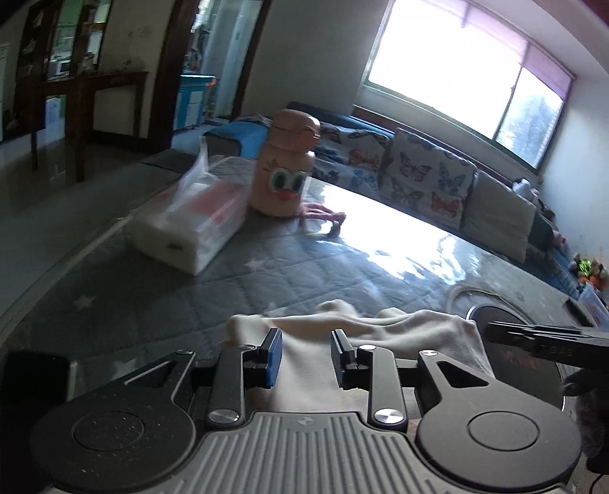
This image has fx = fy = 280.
### Determine the physical width of the pink bottle seen at x=286, y=160. Use a full sentence.
The pink bottle seen at x=286, y=160 is approximately 7.2 cm in width.

### Along the viewing direction, how far away is the pink bottle seen at x=286, y=160? Use a full sentence.
Relative to the camera, the pink bottle seen at x=286, y=160 sits at a depth of 35.5 cm.

